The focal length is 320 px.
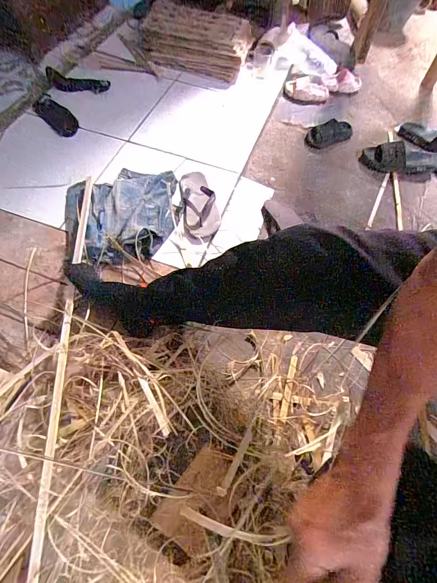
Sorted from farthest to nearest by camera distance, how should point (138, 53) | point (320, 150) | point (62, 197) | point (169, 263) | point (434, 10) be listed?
1. point (434, 10)
2. point (138, 53)
3. point (320, 150)
4. point (62, 197)
5. point (169, 263)

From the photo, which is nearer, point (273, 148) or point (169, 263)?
point (169, 263)

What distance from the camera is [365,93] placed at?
4.260ft

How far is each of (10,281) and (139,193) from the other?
406mm

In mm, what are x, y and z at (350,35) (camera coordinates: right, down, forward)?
(562, -1086, 1370)

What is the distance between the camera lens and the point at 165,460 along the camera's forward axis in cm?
61.5

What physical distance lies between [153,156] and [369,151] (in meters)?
0.754

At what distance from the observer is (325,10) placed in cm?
163.0

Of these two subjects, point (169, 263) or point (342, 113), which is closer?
point (169, 263)

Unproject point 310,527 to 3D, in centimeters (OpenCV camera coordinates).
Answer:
(8.2, 20.9, 28.6)

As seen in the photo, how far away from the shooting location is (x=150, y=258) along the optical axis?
2.793 ft

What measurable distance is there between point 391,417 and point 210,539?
377 mm

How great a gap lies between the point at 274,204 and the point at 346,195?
11.12 inches

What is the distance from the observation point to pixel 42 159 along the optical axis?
3.409 ft

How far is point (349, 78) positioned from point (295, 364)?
121.1 centimetres

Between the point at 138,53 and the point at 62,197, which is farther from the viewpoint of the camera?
the point at 138,53

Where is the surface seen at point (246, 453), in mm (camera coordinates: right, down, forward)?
(55, 315, 627)

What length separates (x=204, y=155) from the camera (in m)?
1.607

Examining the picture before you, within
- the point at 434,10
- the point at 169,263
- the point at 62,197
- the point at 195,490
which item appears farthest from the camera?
the point at 434,10

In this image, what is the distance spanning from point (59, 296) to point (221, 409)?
0.476 metres

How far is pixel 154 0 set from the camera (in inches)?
40.26

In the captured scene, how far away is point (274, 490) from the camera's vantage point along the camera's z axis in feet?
2.082

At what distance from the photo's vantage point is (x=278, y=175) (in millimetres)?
1077
